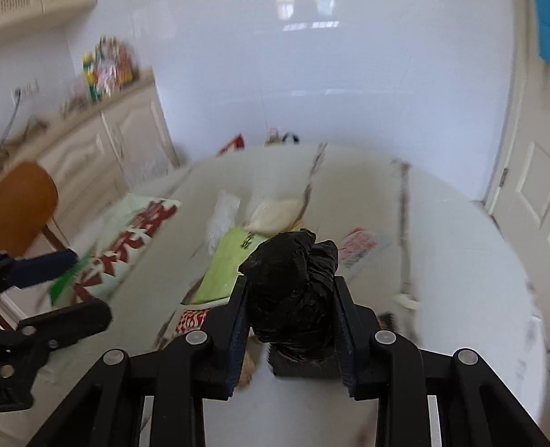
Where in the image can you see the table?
(463, 266)
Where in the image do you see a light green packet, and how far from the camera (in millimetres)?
(229, 261), 220 mm
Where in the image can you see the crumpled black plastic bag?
(290, 276)
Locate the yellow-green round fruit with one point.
Not in the image.
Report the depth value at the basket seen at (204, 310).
Not in frame.
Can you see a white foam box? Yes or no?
No.
